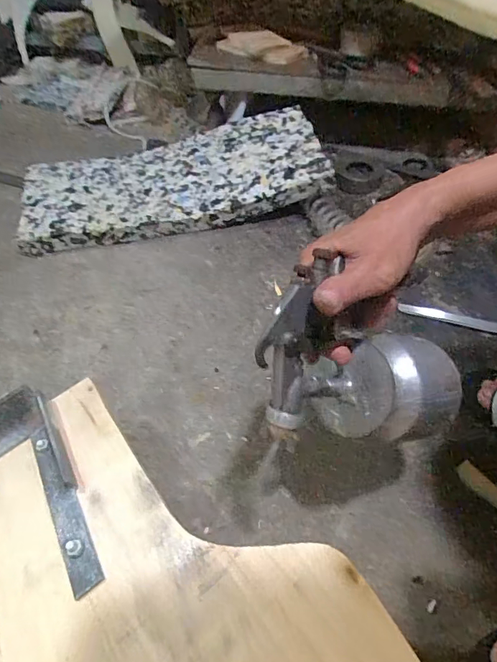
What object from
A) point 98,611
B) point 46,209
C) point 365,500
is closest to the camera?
point 98,611

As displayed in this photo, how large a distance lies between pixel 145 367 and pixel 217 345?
4.42 inches

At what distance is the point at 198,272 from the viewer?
0.79 m

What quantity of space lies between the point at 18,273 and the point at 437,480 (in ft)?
2.47

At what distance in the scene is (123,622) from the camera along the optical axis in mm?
333

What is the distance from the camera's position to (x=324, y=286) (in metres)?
0.29

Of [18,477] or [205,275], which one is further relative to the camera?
[205,275]

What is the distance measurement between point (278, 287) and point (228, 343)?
0.15 metres

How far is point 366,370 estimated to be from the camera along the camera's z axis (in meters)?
0.35

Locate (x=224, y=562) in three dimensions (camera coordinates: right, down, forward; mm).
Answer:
(-19, 181, 345)

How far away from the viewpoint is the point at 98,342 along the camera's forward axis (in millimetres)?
686

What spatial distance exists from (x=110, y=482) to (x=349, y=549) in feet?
0.87

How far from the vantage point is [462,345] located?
2.208 feet

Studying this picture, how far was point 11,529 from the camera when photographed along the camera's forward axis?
1.377 ft

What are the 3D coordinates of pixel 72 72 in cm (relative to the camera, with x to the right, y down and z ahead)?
(-53.5, -78.3, 133.7)

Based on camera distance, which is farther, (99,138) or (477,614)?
(99,138)

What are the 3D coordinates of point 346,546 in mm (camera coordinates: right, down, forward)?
(108, 236, 483)

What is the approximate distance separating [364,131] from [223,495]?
0.88m

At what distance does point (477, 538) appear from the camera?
1.602 ft

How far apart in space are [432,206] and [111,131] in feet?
3.48

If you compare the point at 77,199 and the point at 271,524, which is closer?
the point at 271,524

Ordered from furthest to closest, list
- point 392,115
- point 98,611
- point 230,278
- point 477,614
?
point 392,115 → point 230,278 → point 477,614 → point 98,611

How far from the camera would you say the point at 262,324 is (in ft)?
2.31
